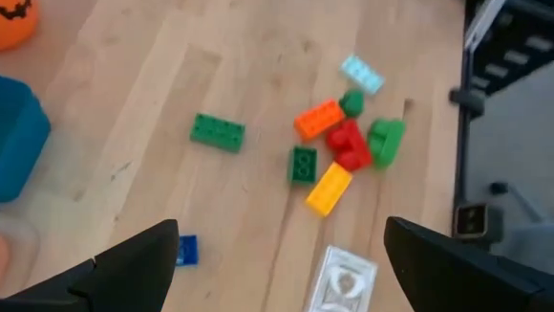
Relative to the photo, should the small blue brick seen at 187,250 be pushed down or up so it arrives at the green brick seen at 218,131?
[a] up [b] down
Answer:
[a]
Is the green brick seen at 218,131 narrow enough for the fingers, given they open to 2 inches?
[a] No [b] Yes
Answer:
[b]
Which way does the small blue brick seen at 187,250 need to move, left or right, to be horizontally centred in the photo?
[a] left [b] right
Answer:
[b]
